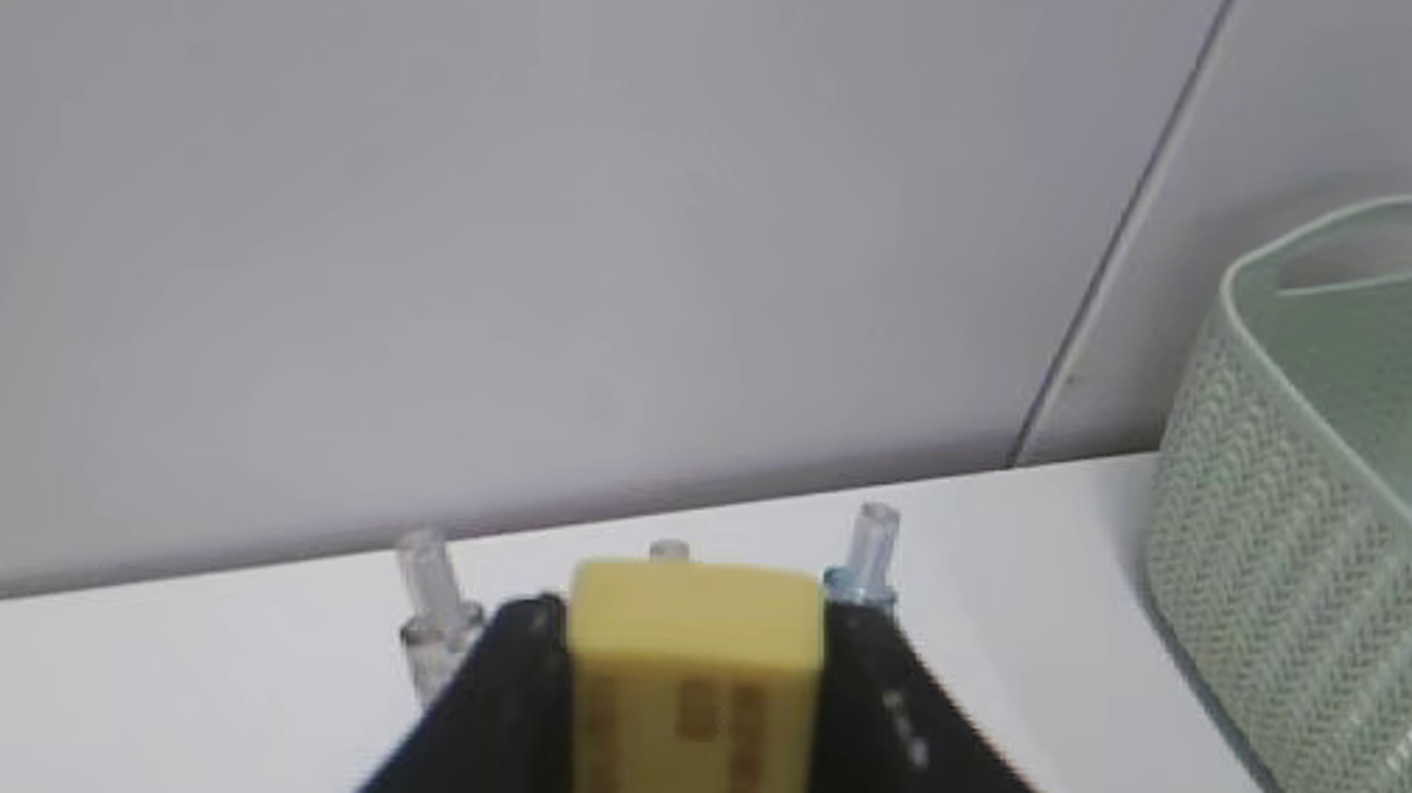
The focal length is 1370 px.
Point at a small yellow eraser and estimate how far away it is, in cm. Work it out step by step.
Position in the image: (698, 657)
Edges: (576, 753), (809, 760)
Span in pixels = √((809 − 576)² + (760 − 753)²) = 233 px
True span ≈ 1.7 cm
Distance from the camera = focal length × true span ÷ span in pixels = 1370 × 1.7 ÷ 233 = 10.0 cm
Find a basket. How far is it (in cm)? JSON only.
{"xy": [1351, 516], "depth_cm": 28.9}
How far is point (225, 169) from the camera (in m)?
0.269
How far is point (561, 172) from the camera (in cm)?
29.6
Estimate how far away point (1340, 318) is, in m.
0.372
